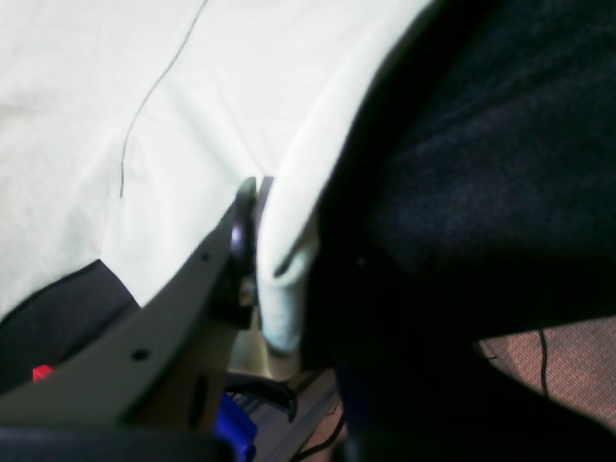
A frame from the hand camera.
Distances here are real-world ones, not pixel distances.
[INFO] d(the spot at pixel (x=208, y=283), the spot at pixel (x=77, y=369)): 3 centimetres
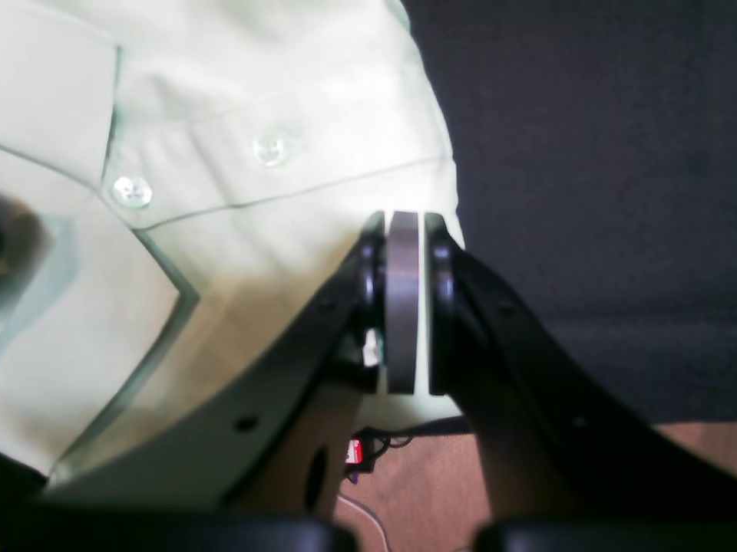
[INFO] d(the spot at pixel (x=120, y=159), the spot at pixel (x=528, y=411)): 16 centimetres
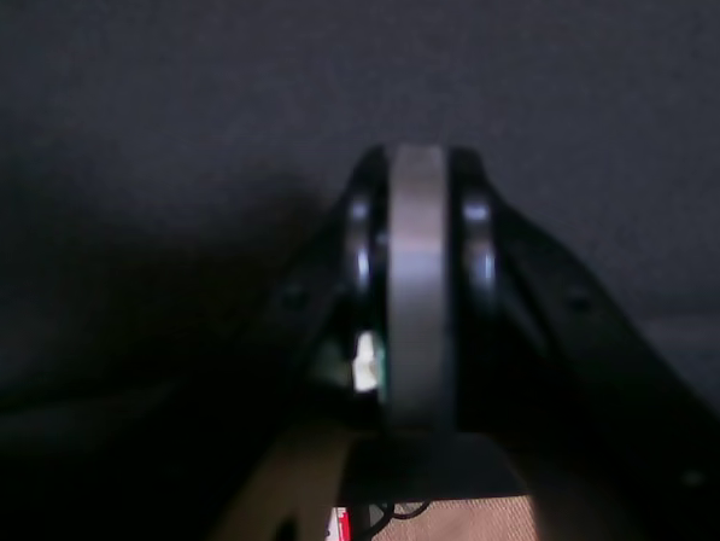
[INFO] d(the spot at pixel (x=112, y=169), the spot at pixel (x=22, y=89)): 3 centimetres
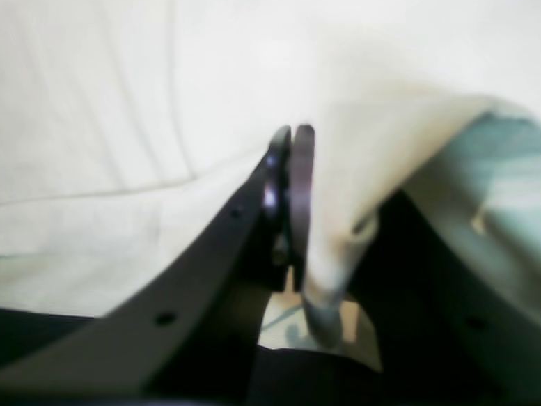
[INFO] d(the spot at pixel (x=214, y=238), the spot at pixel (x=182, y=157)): 16 centimetres
